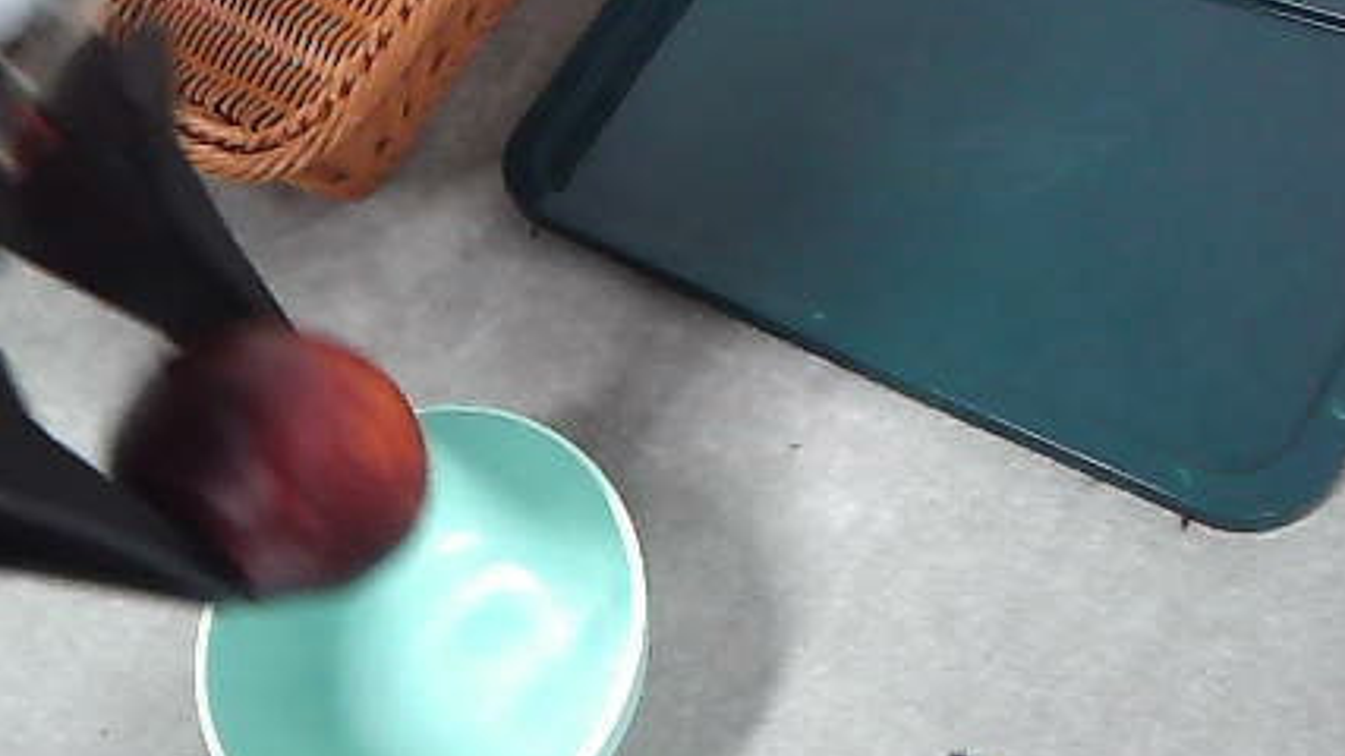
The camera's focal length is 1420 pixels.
- I'd like to know the width of the plum. Measure in cm.
- Approximately 5.4cm
- Find the distance between the dark tray and the camera. Measure in cm.
- Approximately 41.7cm
- Who is nearer to the camera, the plum or the teal bowl?
- The plum
- Report the point-to-point distance between the plum at pixel column 281, row 455 and the teal bowl at pixel column 442, row 663. Measure in cm.
- Approximately 15.8cm
